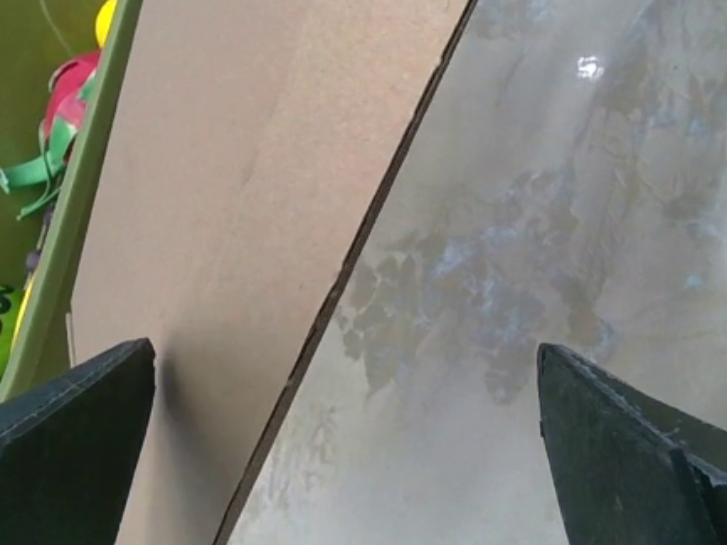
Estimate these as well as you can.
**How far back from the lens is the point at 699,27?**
About 31.4 centimetres.

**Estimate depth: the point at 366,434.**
About 38.9 centimetres.

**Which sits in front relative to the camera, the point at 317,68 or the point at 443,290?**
The point at 317,68.

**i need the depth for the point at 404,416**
About 37.6 centimetres.

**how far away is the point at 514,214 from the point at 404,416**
About 12.9 centimetres.

